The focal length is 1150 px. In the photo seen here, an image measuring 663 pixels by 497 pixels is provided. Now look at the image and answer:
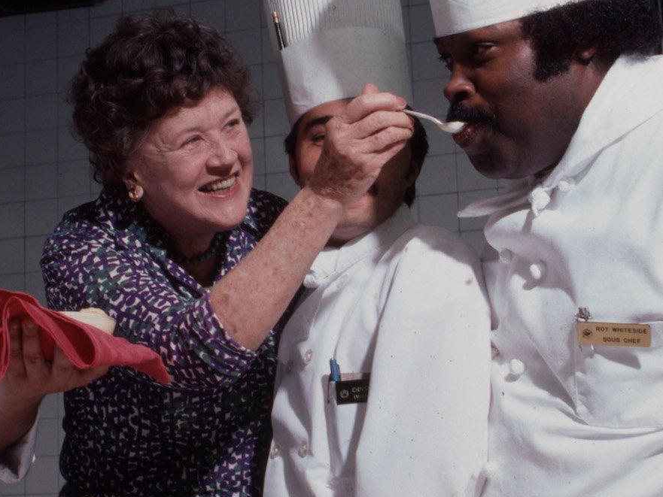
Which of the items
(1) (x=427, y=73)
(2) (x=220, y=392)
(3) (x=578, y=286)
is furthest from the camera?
(1) (x=427, y=73)

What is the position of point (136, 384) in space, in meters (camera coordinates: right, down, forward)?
(-0.29, 0.20, 1.69)

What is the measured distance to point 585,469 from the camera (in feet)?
4.28

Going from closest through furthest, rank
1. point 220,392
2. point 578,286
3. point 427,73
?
point 578,286
point 220,392
point 427,73

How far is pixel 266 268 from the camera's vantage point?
1.50 m

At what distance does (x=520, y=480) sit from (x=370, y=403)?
202 mm

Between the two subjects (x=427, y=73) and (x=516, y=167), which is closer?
(x=516, y=167)

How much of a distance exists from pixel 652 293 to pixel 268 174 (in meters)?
2.65

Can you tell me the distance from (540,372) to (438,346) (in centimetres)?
13

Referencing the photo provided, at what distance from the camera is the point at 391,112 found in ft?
5.04

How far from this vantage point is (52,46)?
13.7 feet

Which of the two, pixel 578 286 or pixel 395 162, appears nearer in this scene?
pixel 578 286

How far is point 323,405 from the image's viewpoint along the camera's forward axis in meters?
1.54

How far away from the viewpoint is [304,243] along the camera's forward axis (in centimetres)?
151

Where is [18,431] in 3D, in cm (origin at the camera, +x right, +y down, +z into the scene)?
(-44, 26, 157)

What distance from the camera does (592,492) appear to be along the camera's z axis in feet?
4.26

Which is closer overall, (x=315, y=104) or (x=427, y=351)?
(x=427, y=351)

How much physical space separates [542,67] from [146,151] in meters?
0.65

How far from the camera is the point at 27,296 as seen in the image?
1334 millimetres

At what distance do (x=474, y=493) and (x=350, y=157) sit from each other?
454mm

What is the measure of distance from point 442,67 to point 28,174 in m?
1.55

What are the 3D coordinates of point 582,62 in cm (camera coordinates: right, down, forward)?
(32, -24, 150)

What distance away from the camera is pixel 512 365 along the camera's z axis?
4.66 feet
